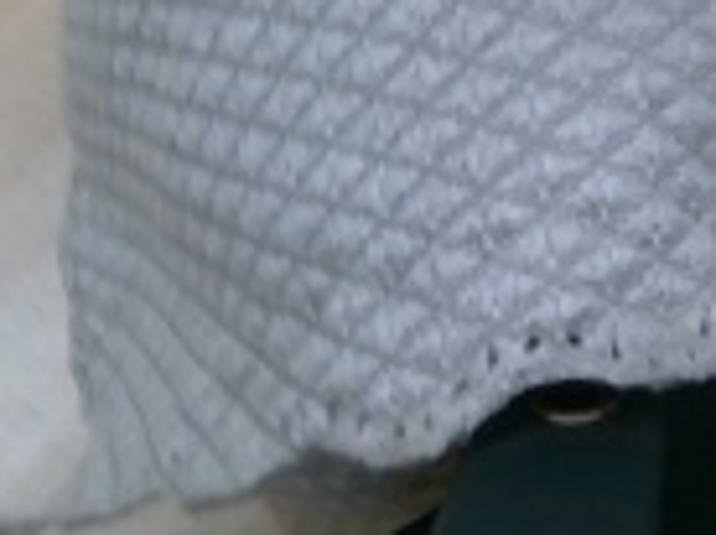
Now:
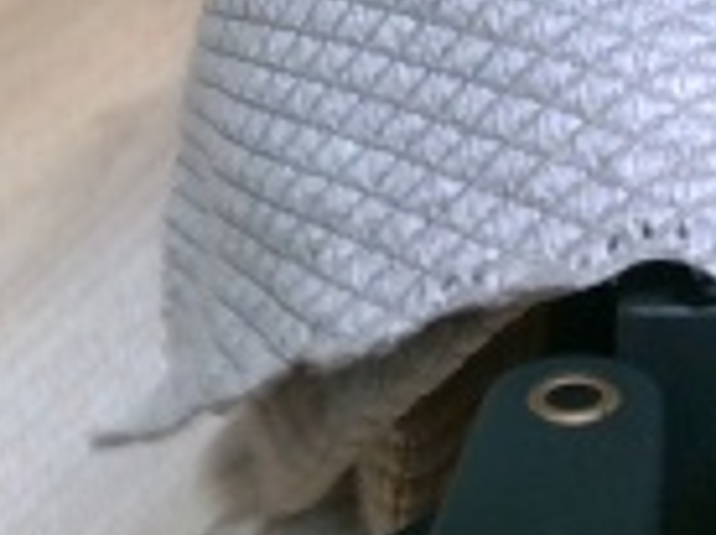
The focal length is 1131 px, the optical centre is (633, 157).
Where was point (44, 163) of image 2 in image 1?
out of view
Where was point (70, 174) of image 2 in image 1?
out of view
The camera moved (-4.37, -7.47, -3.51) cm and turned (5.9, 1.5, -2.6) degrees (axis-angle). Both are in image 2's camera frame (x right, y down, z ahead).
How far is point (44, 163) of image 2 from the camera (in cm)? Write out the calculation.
Same point in image 1: out of view, so can't triangulate
Depth by eye ≈ 21.2 cm
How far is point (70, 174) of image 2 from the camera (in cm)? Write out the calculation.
Same point in image 1: out of view, so can't triangulate
Depth by eye ≈ 21.2 cm
